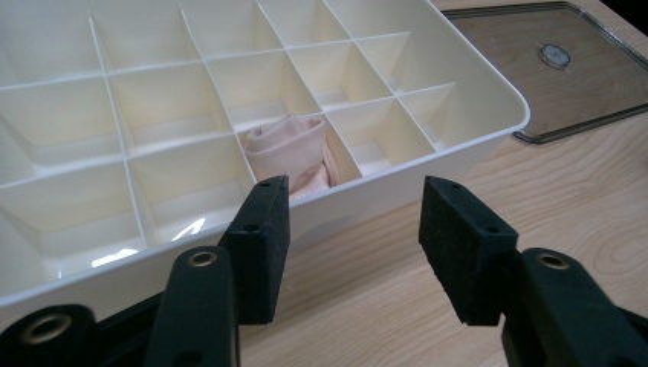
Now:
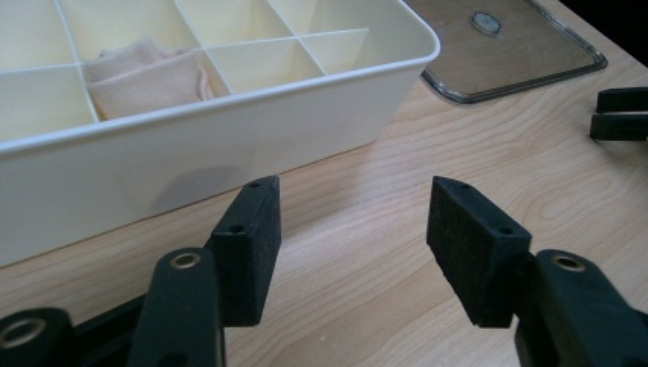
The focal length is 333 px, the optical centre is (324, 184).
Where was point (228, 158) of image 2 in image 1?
[350, 211]
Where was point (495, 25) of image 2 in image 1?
[565, 58]
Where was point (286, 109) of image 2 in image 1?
[404, 176]
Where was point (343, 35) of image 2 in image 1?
[432, 91]
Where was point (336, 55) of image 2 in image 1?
[424, 106]
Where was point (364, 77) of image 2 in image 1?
[468, 147]
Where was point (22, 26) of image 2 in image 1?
[177, 91]
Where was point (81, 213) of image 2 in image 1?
hidden
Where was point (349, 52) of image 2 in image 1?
[434, 103]
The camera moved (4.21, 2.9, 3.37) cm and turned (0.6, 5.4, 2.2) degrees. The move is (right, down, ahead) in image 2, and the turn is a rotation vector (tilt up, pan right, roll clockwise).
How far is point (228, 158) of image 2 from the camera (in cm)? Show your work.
Same point in image 1: (350, 211)
Lens distortion: small
Without the rotation = (350, 211) rotated by (-0.6, -5.4, -2.2) degrees = (320, 214)
Disparity in x = 320 − 228 = 92 px
Pixels from centre = 320 − 324 = -4 px
Depth = (focal length × move right − pixels from centre × move ahead) / disparity = (333 × 4.21 − (-4) × 3.37) / 92 = (1401.93 − (-13.48)) / 92 = 1415.41 / 92 = 15.4 cm
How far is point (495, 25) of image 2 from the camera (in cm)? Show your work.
Same point in image 1: (565, 58)
Lens distortion: small
Without the rotation = (565, 58) rotated by (-0.6, -5.4, -2.2) degrees = (515, 61)
Disparity in y = 61 − 25 = 36 px
Pixels from centre = 61 − 184 = -123 px
Depth = (focal length × move down − pixels from centre × move ahead) / disparity = (333 × 2.9 − (-123) × 3.37) / 36 = (965.7 − (-414.51)) / 36 = 1380.21 / 36 = 38.3 cm
